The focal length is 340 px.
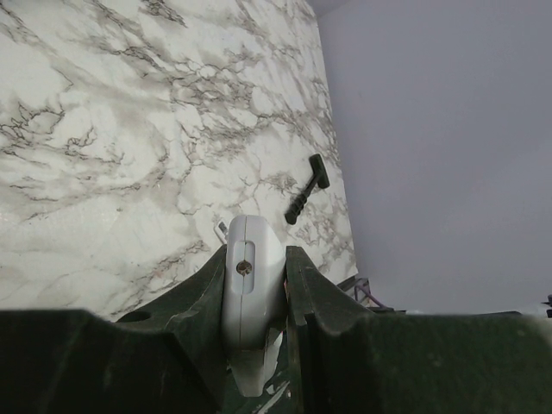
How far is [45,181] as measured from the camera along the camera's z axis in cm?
23.3

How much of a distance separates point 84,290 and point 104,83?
0.572 feet

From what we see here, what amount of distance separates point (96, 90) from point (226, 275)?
24.9 cm

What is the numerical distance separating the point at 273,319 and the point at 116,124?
257 mm

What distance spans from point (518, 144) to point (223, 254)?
819mm

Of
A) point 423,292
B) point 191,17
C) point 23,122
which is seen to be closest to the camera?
point 23,122

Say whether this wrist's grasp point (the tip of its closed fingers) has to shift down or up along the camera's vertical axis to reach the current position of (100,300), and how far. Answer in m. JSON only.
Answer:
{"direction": "down", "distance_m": 0.049}

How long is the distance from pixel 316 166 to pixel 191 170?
0.364 meters

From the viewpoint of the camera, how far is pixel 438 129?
800 mm

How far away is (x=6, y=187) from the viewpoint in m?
0.213

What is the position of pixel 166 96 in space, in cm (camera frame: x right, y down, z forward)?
(-11.8, -12.1, 35.3)

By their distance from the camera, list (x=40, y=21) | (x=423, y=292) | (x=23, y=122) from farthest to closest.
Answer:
(x=423, y=292), (x=40, y=21), (x=23, y=122)

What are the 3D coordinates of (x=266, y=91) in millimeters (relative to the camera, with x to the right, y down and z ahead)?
(-19, -201, 567)

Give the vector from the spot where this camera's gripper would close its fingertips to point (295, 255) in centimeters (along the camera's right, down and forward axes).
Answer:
(1.3, -0.2, -2.0)

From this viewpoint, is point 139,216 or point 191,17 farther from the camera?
point 191,17

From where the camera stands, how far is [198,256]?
35.7 cm

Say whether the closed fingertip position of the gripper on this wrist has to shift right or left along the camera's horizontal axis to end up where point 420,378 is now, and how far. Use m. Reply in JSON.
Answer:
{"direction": "right", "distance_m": 0.019}

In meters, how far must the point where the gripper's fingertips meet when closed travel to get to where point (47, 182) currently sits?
0.181

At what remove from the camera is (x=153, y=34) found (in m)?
0.352

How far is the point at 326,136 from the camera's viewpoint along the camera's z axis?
2.669 feet

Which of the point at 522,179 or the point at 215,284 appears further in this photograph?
the point at 522,179

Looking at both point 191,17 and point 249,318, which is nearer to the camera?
point 249,318

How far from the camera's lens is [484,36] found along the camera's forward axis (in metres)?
0.758

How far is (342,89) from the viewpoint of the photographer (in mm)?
913

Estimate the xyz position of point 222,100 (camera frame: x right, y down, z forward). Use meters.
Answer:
(-0.073, -0.146, 0.446)

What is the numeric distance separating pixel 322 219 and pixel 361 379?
0.665 metres

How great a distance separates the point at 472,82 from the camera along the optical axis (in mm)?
768
